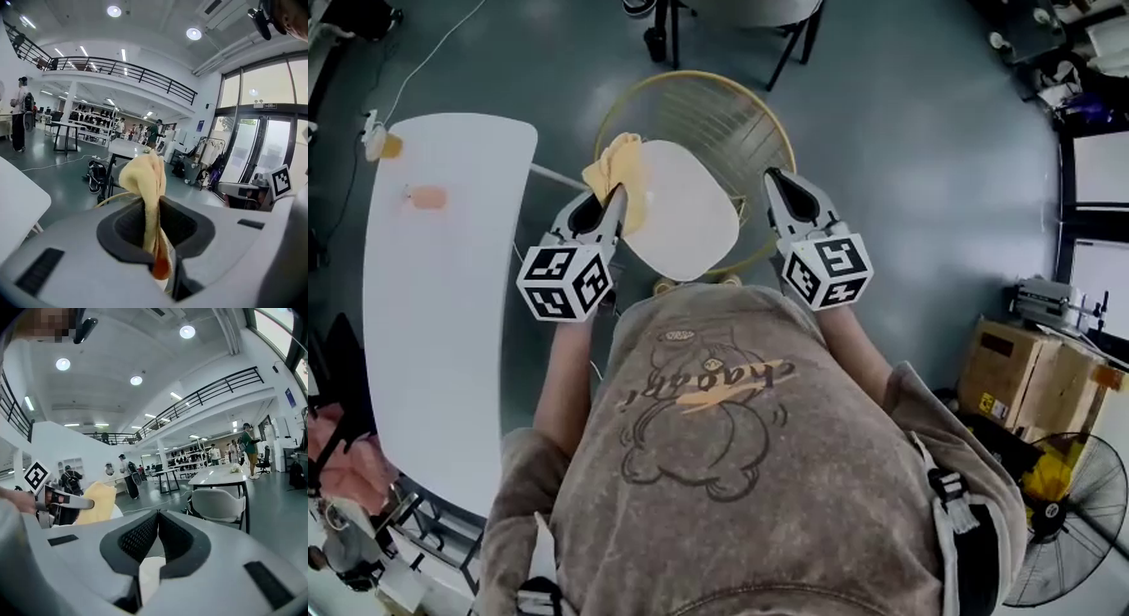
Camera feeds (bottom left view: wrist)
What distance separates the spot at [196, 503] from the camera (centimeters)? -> Around 63.1 centimeters.
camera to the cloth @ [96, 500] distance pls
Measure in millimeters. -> That's 220 millimeters.
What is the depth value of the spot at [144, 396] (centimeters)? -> Close to 489.4 centimeters.
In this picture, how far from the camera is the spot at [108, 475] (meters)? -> 3.583 meters.
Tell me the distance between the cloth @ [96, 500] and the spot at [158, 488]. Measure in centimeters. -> Just about 341.5 centimeters.
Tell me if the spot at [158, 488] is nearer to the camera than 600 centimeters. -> yep
